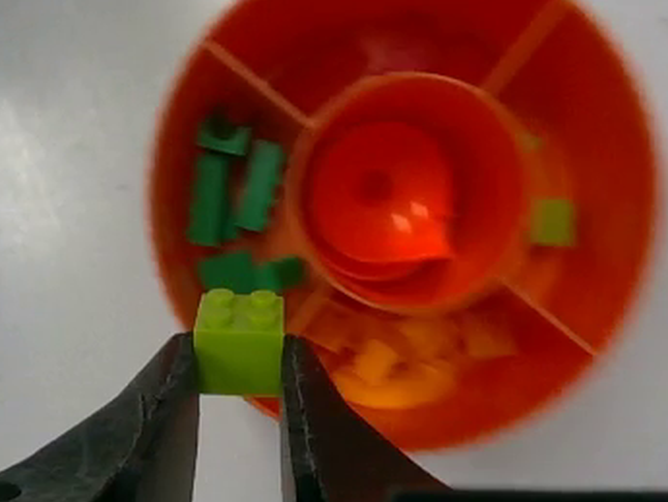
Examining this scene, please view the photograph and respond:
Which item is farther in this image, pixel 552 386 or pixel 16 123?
pixel 16 123

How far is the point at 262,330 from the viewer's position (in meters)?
0.142

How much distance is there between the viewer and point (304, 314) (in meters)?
0.266

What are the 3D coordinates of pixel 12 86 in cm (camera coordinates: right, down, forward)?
(-13.5, -6.9, 30.9)

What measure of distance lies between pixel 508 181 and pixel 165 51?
167mm

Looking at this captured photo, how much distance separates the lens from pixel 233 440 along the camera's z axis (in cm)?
31.6

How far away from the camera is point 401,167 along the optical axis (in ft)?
0.853

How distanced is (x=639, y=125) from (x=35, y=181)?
229mm

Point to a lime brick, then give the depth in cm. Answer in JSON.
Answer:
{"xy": [241, 342], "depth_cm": 14.1}

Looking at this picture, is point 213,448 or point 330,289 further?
point 213,448

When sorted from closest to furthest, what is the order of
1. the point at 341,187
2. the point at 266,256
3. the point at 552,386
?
the point at 552,386 → the point at 341,187 → the point at 266,256

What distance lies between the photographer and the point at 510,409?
231 mm

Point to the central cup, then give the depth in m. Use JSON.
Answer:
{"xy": [388, 183], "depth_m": 0.262}

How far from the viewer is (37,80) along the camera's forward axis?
30.9 cm

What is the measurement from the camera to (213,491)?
0.317 m

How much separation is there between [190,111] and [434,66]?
0.304ft

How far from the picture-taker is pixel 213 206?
10.18 inches

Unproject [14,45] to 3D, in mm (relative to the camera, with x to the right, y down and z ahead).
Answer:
(-134, -86, 308)

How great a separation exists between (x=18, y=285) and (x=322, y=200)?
14.5 centimetres
